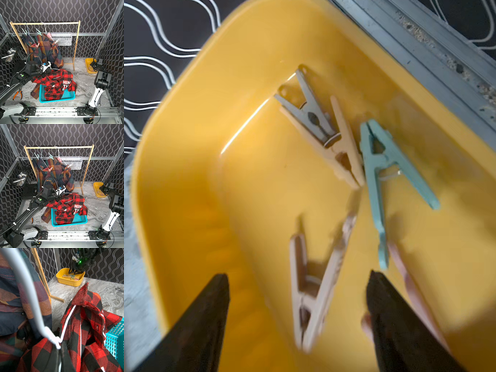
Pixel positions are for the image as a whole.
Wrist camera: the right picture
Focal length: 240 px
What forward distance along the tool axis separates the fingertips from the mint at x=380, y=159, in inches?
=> The mint at x=380, y=159 is 2.3 in ahead.
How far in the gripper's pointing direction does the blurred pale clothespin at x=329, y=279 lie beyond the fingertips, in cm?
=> About 3.3 cm along the axis.
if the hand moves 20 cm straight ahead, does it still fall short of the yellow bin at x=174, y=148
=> nope
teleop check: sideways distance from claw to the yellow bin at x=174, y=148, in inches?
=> Roughly 3.7 in to the left.
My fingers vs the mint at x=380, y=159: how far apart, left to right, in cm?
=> Approximately 4.3 cm to the right.
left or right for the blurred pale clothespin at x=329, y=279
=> From what I can see, right.
